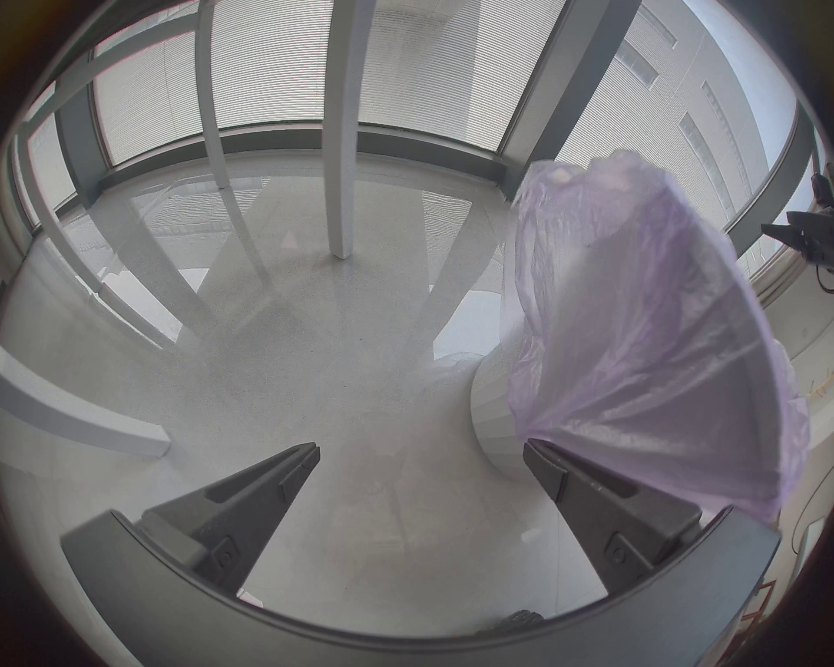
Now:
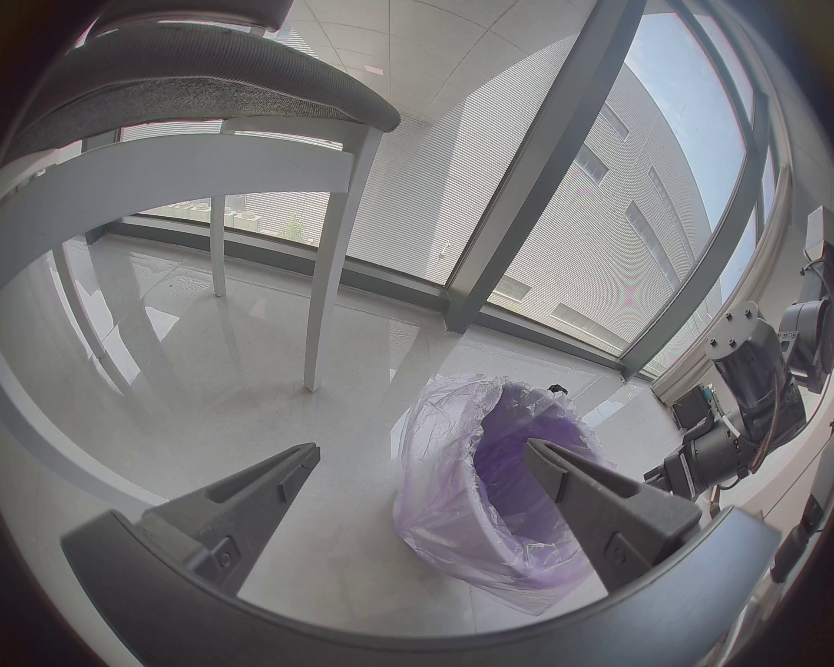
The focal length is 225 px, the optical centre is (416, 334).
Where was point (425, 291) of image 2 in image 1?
[474, 154]
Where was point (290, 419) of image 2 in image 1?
[316, 294]
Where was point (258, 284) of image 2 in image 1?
[268, 169]
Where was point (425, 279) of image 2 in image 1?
[470, 143]
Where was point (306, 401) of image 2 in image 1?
[335, 272]
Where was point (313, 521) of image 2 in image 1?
[354, 431]
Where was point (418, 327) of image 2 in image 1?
[471, 195]
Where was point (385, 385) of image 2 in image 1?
[440, 251]
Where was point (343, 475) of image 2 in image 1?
[394, 361]
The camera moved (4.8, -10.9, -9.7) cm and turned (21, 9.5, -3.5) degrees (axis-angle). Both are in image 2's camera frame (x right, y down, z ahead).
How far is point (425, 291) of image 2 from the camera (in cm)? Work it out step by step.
Match in image 1: (474, 154)
Lens distortion: too large to triangulate
Estimated depth ≈ 72.9 cm
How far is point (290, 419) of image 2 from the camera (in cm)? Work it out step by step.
Match in image 1: (316, 294)
Lens distortion: too large to triangulate
Estimated depth ≈ 33.7 cm
